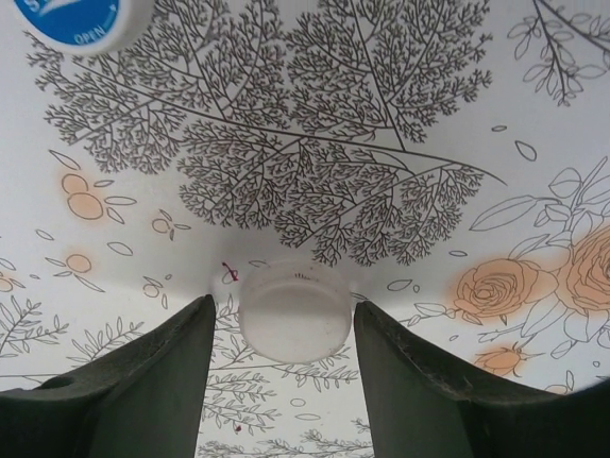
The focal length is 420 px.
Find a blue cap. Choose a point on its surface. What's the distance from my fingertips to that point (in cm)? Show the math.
Where the fingertips would meet: pixel (283, 307), depth ~ 14.9 cm
Blue cap: pixel (73, 17), depth ~ 9.1 cm
Forward = object depth - fingertip depth = 9.1 - 14.9 = -5.8 cm
Right of the fingertips ~ -4.6 cm
Down from the fingertips ~ -7.1 cm
Total distance = sqrt(forward**2 + right**2 + down**2) = sqrt((-5.8)**2 + (-4.6)**2 + (-7.1)**2) = 10.3 cm
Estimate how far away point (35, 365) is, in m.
0.177
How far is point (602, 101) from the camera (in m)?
0.111
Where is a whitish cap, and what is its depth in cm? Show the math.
Position in the image: (293, 310)
Opposite edges: (239, 311), (351, 311)
Size in the image = 351 - 239 = 112 px
Real size ~ 3.8 cm
Depth = focal length * real size / size in the image = 420 * 3.8 / 112 = 14.2 cm
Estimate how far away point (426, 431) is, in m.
0.072
